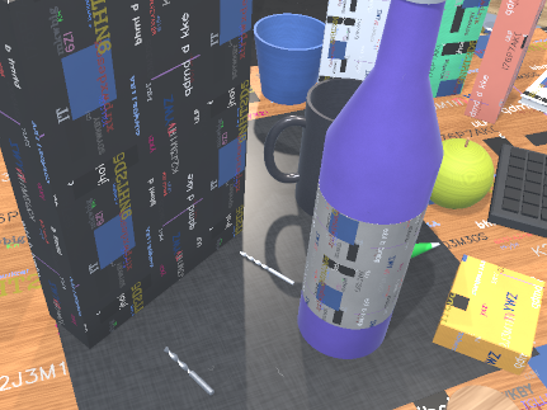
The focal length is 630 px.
depth reading for the spot at pixel (60,78) - 0.353 m
the box @ (121,98) depth (from camera) - 0.399 m
3D distance between the box @ (121,98) and the spot at pixel (60,78) - 0.051 m
